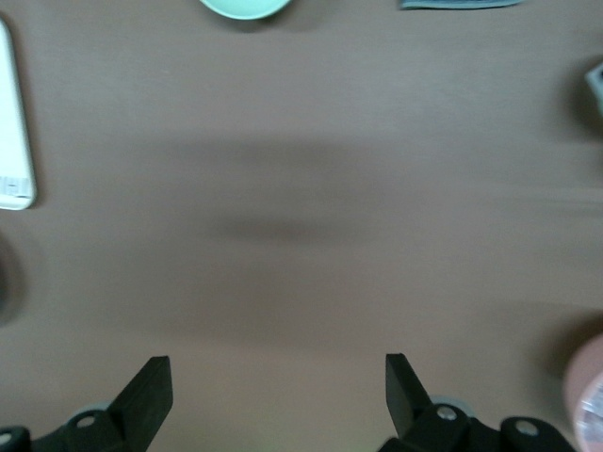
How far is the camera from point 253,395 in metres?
0.578

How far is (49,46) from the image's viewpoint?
0.468 m

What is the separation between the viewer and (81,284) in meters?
0.569

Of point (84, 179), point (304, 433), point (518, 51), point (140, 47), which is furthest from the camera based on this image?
point (304, 433)

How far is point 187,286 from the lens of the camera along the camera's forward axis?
54.0cm

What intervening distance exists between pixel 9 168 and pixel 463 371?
28.10 inches

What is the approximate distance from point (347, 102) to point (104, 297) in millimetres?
468

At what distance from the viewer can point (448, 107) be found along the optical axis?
417mm

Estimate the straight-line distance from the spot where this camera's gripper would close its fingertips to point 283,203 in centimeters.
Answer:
33.0

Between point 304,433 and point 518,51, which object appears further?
point 304,433

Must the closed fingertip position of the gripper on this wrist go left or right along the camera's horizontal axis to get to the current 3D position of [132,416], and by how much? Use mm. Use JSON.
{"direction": "left", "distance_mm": 43}

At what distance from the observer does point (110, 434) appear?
0.097m

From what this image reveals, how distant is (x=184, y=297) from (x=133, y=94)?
0.290m

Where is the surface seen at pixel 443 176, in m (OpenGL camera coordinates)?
(0.169, 0.062, -0.440)

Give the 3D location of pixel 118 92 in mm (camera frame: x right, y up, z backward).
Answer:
(-242, 176, -472)

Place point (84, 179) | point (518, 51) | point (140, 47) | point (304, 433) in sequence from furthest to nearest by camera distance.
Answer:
1. point (304, 433)
2. point (84, 179)
3. point (140, 47)
4. point (518, 51)

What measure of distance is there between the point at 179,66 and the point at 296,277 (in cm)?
31.1

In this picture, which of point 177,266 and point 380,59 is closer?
point 380,59

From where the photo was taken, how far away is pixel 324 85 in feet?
1.414

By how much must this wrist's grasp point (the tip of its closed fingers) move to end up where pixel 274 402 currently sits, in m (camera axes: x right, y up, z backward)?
(-0.036, -0.218, -0.412)

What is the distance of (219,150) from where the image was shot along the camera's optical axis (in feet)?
1.553

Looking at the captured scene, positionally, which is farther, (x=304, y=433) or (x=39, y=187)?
(x=304, y=433)

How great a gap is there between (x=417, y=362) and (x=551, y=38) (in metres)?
0.426

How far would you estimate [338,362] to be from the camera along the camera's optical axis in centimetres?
53.7

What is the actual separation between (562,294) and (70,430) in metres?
0.532

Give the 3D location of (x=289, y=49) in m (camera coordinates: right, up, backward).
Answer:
(-0.017, 0.209, -0.425)

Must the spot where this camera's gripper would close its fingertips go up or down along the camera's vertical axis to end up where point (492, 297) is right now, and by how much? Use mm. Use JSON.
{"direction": "down", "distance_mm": 31}
